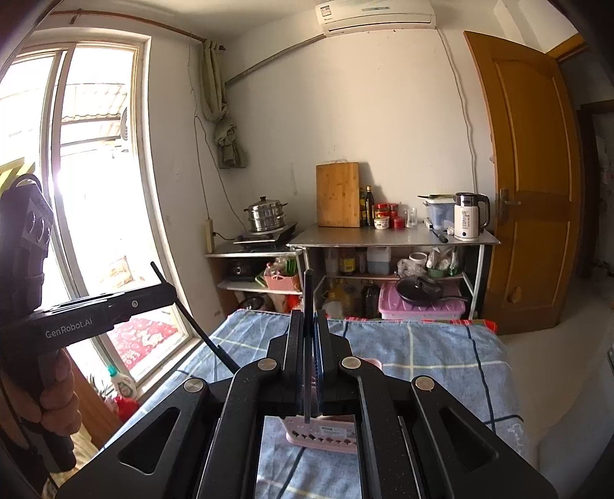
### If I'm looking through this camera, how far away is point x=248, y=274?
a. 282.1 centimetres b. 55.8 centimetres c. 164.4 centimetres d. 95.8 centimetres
c.

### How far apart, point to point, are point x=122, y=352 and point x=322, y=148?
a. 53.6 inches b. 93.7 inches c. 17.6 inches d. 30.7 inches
b.

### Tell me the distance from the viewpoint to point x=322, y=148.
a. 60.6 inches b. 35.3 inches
a.

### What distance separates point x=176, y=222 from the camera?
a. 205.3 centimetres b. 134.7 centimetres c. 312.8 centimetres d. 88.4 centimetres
b.

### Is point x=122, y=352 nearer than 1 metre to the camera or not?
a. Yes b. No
b.

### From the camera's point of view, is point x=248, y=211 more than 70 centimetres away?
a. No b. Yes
b.

